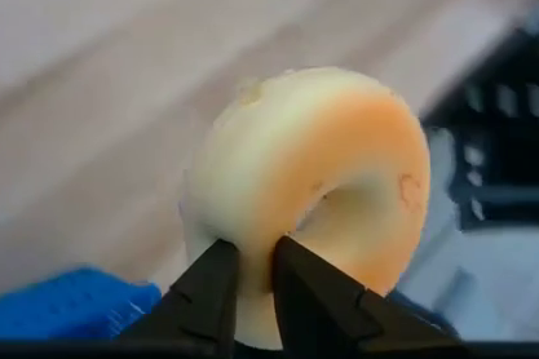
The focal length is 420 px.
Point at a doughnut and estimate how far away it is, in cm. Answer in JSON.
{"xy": [306, 172], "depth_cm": 10.1}
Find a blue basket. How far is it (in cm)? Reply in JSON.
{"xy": [82, 305], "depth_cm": 17.5}
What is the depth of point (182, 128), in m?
0.229
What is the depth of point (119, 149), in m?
0.211
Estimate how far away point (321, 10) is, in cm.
26.5
